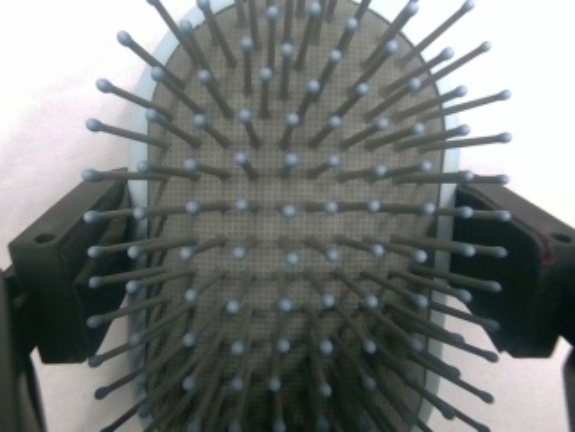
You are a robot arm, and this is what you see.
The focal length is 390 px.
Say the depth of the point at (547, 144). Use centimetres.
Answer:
16.4
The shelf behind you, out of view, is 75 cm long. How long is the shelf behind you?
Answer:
75 cm
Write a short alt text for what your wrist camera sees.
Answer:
Hairbrush between black gripper jaws
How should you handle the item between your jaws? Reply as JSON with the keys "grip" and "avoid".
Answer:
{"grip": "hold it gently but firmly by its rigid outer edges", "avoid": "bending or crushing the bristles"}
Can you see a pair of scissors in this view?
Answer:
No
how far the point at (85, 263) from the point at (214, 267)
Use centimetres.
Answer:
3.0
